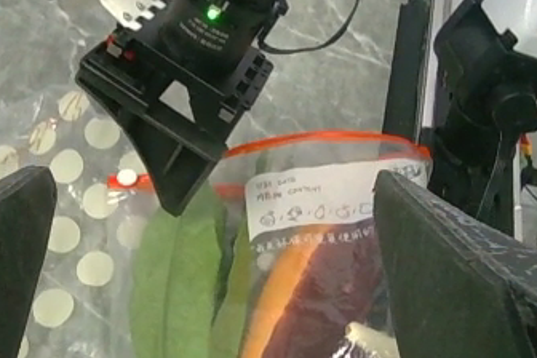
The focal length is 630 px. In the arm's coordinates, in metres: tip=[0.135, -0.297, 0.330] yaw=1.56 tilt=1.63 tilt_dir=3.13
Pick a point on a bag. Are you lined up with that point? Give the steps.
Bag: at (250, 309)
Where the gripper would land if lowered straight down: below the image
Offset right in the image ~ 0.006 m
Offset up in the image ~ 0.097 m
Image right, in the arm's axes = (cos(yaw), sin(yaw)) = (cos(1.56), sin(1.56)) = (0.011, 1.000)
Image up, in the arm's axes = (-sin(yaw), cos(yaw)) = (-1.000, 0.011)
Move = offset right * image right + offset up * image up = 0.006 * (0.011, 1.000) + 0.097 * (-1.000, 0.011) = (-0.097, 0.007) m
New position = tip + move = (0.135, -0.297) + (-0.097, 0.007) = (0.038, -0.290) m
Length of the move = sqrt((-0.097)**2 + 0.007**2) = 0.097 m
Lined up (within 0.02 m)? 0.097 >= 0.02, so no
